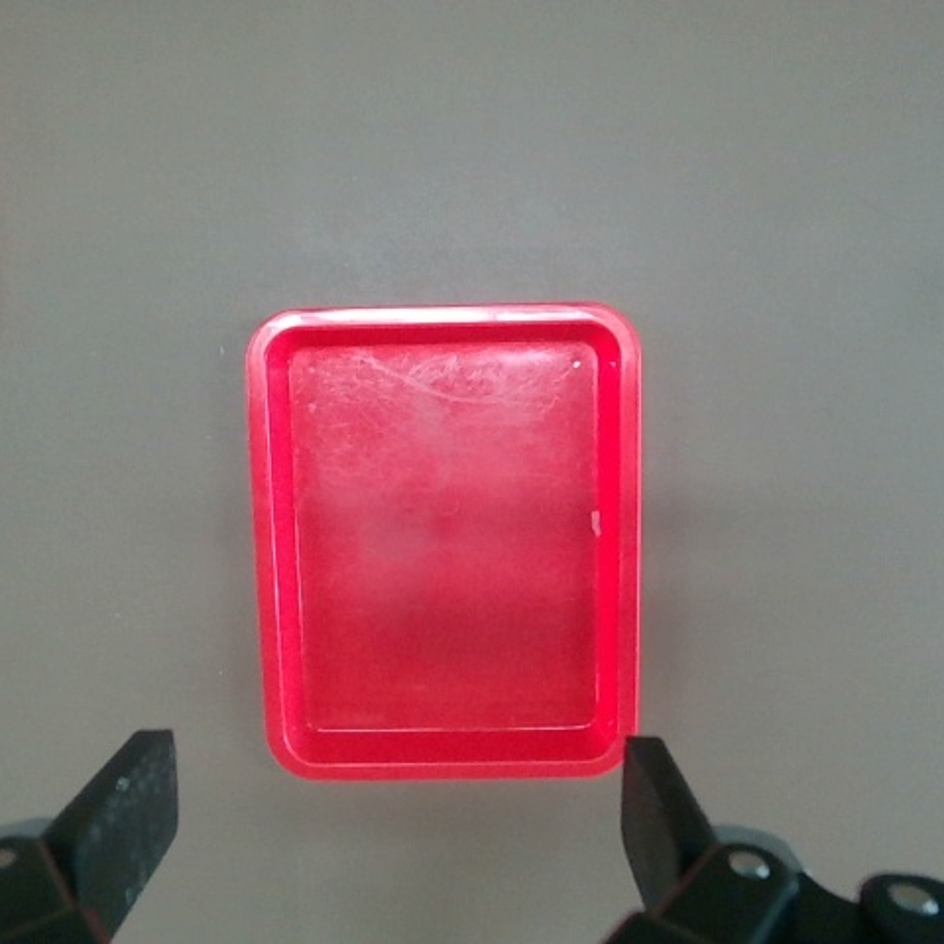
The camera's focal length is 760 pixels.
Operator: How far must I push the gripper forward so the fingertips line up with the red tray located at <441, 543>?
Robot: ~388 mm
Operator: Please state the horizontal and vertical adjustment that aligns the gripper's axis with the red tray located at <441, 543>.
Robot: 3 mm right and 35 mm down
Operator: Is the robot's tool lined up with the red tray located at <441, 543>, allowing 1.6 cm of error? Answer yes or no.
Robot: no
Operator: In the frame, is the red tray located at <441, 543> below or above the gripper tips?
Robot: above
